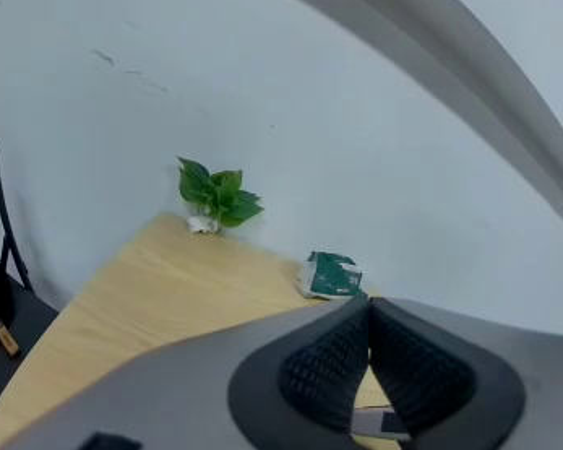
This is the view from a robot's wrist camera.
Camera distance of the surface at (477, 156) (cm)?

59.8 centimetres.

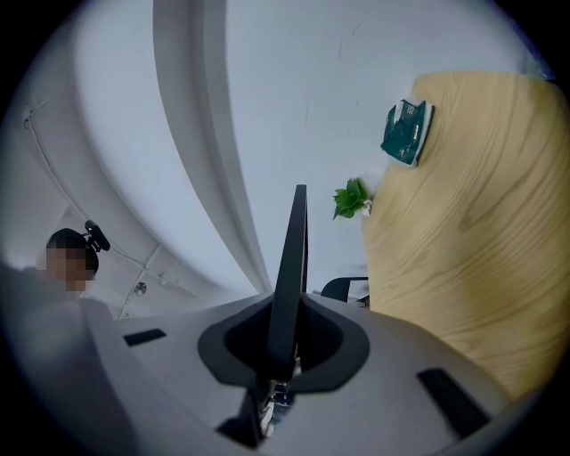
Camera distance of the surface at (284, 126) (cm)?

40.9 centimetres.

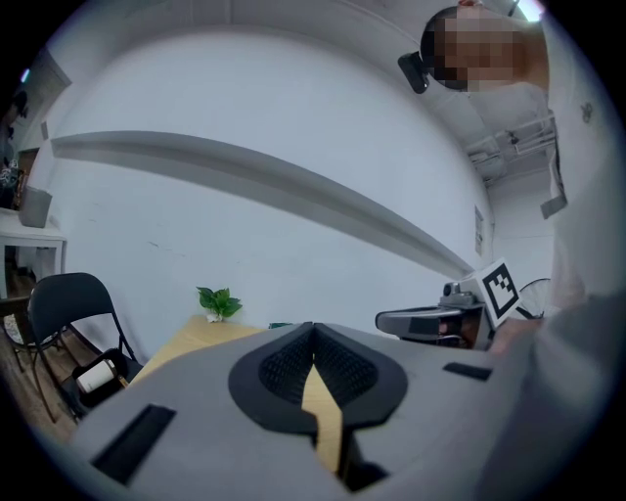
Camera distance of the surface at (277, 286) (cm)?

71.2 centimetres.

